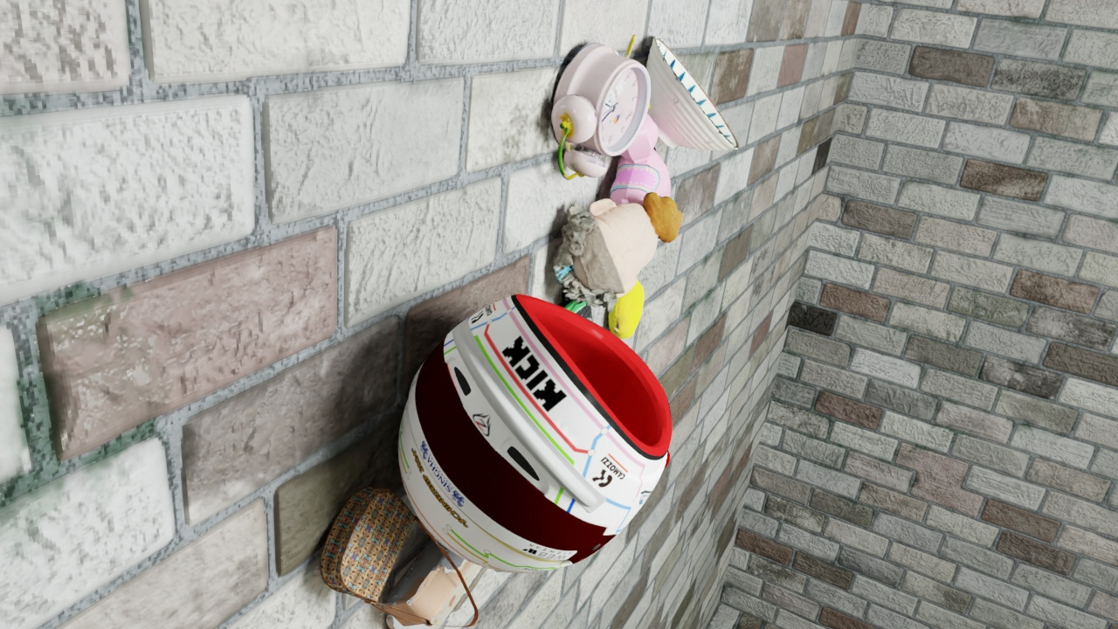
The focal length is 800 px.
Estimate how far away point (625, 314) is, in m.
1.163
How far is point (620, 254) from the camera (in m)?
0.916
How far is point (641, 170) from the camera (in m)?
0.977
